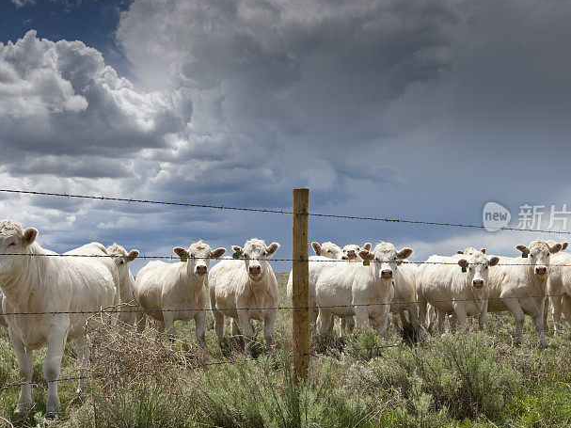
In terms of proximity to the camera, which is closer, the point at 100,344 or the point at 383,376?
the point at 100,344

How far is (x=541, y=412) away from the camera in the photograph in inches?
258

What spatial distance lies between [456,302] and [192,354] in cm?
862

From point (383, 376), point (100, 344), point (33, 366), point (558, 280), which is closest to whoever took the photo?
point (100, 344)

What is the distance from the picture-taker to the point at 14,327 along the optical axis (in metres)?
7.47

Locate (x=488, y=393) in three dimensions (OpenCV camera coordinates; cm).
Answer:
(254, 225, 639)

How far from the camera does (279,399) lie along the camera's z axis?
5.35 metres

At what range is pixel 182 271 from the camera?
13049 millimetres

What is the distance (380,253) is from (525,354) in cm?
393

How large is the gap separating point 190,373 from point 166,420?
100 cm

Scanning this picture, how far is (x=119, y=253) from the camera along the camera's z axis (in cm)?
1326

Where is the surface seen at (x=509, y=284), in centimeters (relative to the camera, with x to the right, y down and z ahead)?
(576, 182, 1314)

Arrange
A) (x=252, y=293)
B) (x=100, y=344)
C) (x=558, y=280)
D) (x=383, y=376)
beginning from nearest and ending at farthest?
1. (x=100, y=344)
2. (x=383, y=376)
3. (x=252, y=293)
4. (x=558, y=280)

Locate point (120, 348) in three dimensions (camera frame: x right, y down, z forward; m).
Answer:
(-1.67, 1.37, 5.41)

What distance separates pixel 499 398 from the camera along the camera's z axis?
631 cm

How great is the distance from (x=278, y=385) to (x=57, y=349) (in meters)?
3.40

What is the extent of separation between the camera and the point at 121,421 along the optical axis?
5.07m

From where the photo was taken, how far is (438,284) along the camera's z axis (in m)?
13.8

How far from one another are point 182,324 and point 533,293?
33.4 ft

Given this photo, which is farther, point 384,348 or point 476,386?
point 384,348

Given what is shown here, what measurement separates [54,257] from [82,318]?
3.76 feet

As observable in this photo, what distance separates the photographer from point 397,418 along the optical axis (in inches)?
230

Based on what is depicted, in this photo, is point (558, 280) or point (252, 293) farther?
point (558, 280)
